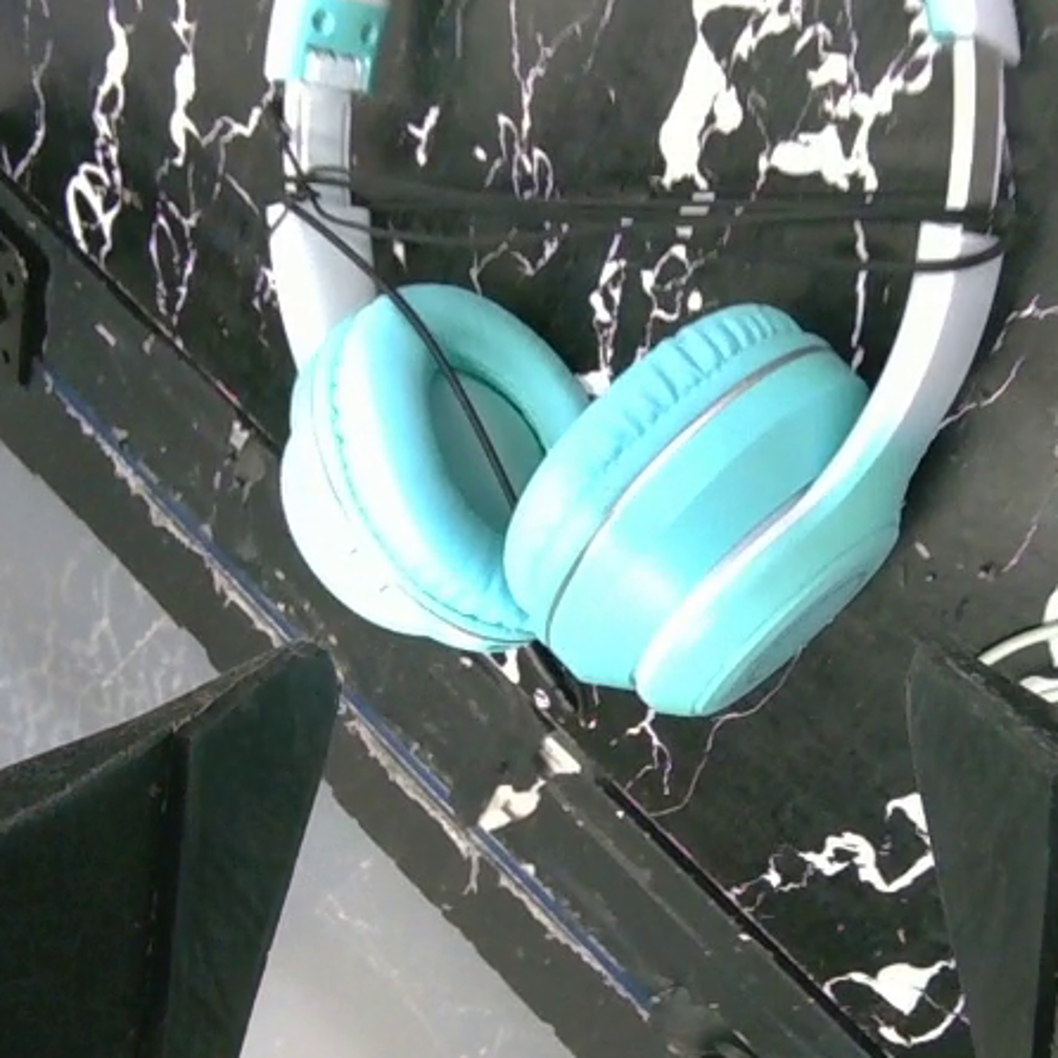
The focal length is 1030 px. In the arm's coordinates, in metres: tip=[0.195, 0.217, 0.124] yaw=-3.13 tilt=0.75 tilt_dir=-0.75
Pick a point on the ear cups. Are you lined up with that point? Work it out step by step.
Ear cups: at (610, 499)
Where the gripper would land, going straight down: (756, 567)
Gap right in the picture ≈ -0.025 m
Gap up in the picture ≈ 0.010 m
Picture right, in the arm's axes = (cos(yaw), sin(yaw)) = (cos(-3.13), sin(-3.13)) = (-1.000, -0.012)
Picture up, in the arm's axes = (-sin(yaw), cos(yaw)) = (0.012, -1.000)
Move = gap right × picture right + gap up × picture up = -0.025 × (-1.000, -0.012) + 0.010 × (0.012, -1.000) = (0.025, -0.010) m
Target = tip + move = (0.195, 0.217) + (0.025, -0.010) = (0.220, 0.207) m
Length of the move = √(0.025² + (-0.010)²) = 0.027 m
Lined up (within 0.02 m)? 0.027 ≥ 0.02, so no
